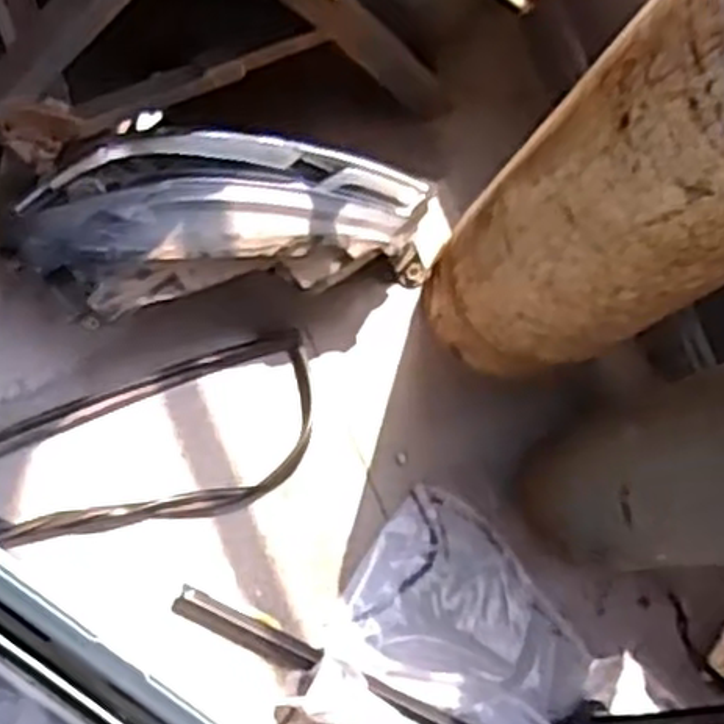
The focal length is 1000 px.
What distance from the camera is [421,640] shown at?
139.3cm

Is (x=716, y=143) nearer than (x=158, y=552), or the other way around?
(x=716, y=143)

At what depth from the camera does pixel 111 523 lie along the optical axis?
1299 millimetres

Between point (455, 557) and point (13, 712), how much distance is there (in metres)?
1.014

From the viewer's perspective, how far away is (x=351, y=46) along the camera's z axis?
1279 mm

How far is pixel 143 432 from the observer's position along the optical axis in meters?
1.371

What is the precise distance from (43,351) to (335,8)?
567 millimetres

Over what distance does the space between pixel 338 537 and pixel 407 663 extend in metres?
0.202

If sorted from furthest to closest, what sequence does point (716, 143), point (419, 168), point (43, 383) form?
point (419, 168) > point (43, 383) > point (716, 143)

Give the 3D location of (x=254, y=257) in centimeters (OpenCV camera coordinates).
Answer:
(-13.5, -12.5, 125.5)

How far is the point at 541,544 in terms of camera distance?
4.759 ft

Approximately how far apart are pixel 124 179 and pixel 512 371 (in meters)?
0.567

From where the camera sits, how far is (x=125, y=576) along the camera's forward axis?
1283mm

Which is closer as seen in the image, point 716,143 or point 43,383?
point 716,143

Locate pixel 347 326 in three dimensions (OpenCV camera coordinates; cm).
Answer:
(-2.4, -4.7, 146.3)

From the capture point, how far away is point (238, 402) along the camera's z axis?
141.2 cm

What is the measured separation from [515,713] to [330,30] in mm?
904

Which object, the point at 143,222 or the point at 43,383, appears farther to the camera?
the point at 43,383

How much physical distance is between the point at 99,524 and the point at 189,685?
9.90 inches

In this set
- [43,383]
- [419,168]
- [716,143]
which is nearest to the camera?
[716,143]

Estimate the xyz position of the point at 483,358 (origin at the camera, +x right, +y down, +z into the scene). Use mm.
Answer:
(161, 1, 1427)

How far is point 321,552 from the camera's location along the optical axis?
139.1cm

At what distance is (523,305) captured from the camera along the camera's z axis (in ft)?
4.211
